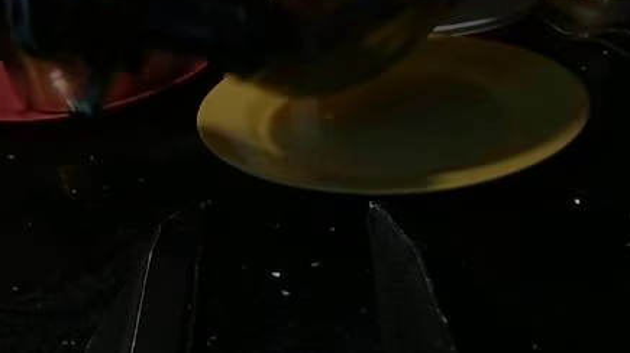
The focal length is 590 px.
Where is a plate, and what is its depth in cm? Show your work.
Pixel: (471, 112)
Edges: (220, 157), (581, 85)
Span in the image = √((581 − 220)² + (157 − 85)²) = 368 px
Real span ≈ 18.9 cm
Depth = focal length × real span ÷ span in the image = 590 × 18.9 ÷ 368 = 30.3 cm
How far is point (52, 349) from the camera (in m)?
0.215
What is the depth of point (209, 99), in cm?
37.8
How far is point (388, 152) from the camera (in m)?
0.293
